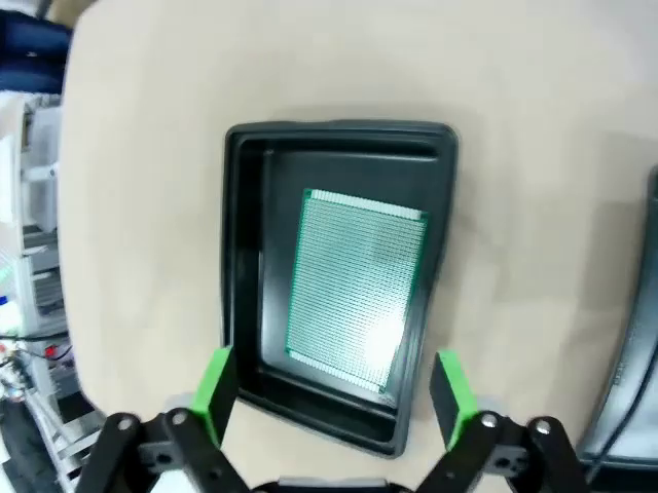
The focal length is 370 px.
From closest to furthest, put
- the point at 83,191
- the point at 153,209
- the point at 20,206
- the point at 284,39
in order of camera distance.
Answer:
1. the point at 284,39
2. the point at 153,209
3. the point at 83,191
4. the point at 20,206

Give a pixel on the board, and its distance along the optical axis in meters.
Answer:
(355,278), 0.225 meters

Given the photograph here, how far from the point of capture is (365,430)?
0.703 ft

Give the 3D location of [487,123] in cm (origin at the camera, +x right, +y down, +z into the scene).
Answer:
(8.4, -7.0, 17.3)

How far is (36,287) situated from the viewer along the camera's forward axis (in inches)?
59.79

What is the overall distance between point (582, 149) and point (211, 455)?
8.04 inches

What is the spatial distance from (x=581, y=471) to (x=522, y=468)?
20mm

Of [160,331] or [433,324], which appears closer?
[433,324]

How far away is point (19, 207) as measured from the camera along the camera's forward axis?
3.066 feet

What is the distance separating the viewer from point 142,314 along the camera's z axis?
345 mm

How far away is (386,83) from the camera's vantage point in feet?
0.639

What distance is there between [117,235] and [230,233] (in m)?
0.198

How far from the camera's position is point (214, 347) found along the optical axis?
29.8 centimetres

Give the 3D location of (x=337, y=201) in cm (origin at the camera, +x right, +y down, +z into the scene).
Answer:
(0.6, -3.3, 22.2)

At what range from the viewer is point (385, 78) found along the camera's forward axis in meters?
0.195

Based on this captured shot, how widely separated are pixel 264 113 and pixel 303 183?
0.059 m

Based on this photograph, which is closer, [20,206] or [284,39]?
[284,39]

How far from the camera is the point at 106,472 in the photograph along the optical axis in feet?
0.224
